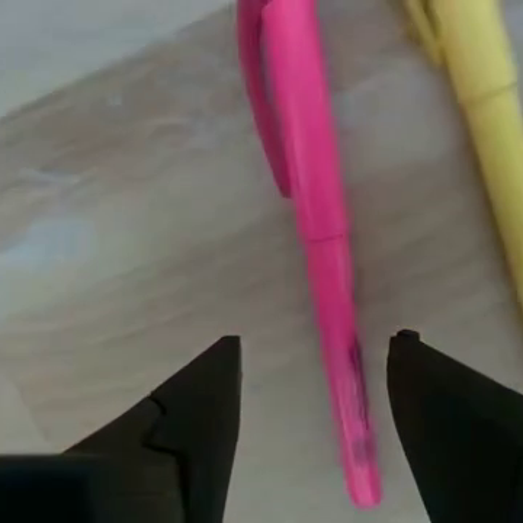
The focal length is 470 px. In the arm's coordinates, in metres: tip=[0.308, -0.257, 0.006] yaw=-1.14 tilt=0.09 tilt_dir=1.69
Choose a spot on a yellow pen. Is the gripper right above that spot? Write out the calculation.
Yellow pen: pixel (509, 191)
Spot straight below the gripper: (309, 317)
Offset right in the image ≈ 0.047 m
Offset up in the image ≈ 0.035 m
Image right, in the arm's axes = (cos(yaw), sin(yaw)) = (cos(-1.14), sin(-1.14)) = (0.418, -0.909)
Image up, in the arm's axes = (-sin(yaw), cos(yaw)) = (0.909, 0.418)
Move = offset right × image right + offset up × image up = 0.047 × (0.418, -0.909) + 0.035 × (0.909, 0.418) = (0.051, -0.028) m
New position = tip + move = (0.308, -0.257) + (0.051, -0.028) = (0.359, -0.285) m
Distance to move = √(0.051² + (-0.028)²) = 0.058 m
Lined up (within 0.02 m)? 0.058 ≥ 0.02, so no
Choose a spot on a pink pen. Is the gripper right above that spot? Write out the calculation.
Pink pen: pixel (308, 218)
Spot straight below the gripper: (309, 317)
Offset right in the image ≈ 0.000 m
Offset up in the image ≈ 0.028 m
Image right, in the arm's axes = (cos(yaw), sin(yaw)) = (cos(-1.14), sin(-1.14)) = (0.418, -0.909)
Image up, in the arm's axes = (-sin(yaw), cos(yaw)) = (0.909, 0.418)
Move = offset right × image right + offset up × image up = 0.000 × (0.418, -0.909) + 0.028 × (0.909, 0.418) = (0.025, 0.012) m
New position = tip + move = (0.308, -0.257) + (0.025, 0.012) = (0.333, -0.245) m
Distance to move = √(0.025² + 0.012²) = 0.028 m
Lined up (within 0.02 m)? 0.028 ≥ 0.02, so no
